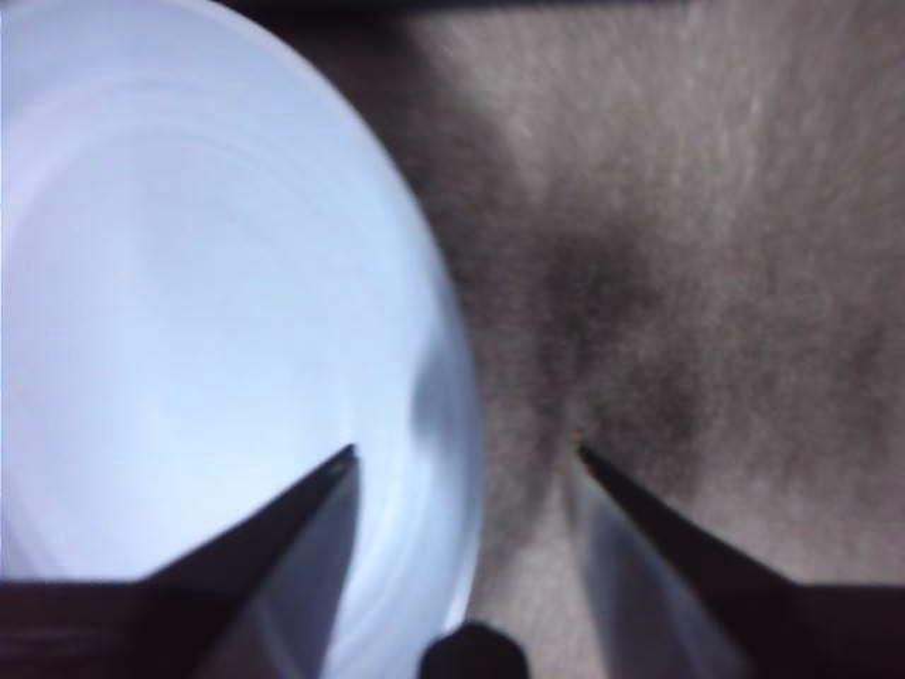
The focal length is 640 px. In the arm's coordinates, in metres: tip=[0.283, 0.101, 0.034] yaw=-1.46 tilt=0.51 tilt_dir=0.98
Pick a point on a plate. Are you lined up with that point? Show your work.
Plate: pixel (185, 326)
Where the gripper would land: (507, 463)
Error right in the picture ≈ -0.087 m
Error up in the picture ≈ 0.030 m
Picture right, in the arm's axes = (cos(yaw), sin(yaw)) = (cos(-1.46), sin(-1.46)) = (0.111, -0.994)
Picture up, in the arm's axes = (-sin(yaw), cos(yaw)) = (0.994, 0.111)
Move = error right × picture right + error up × picture up = -0.087 × (0.111, -0.994) + 0.030 × (0.994, 0.111) = (0.020, 0.090) m
Goal = tip + move = (0.283, 0.101) + (0.020, 0.090) = (0.303, 0.191) m
Distance to move = √(0.020² + 0.090²) = 0.092 m
Lined up (within 0.02 m)? 0.092 ≥ 0.02, so no
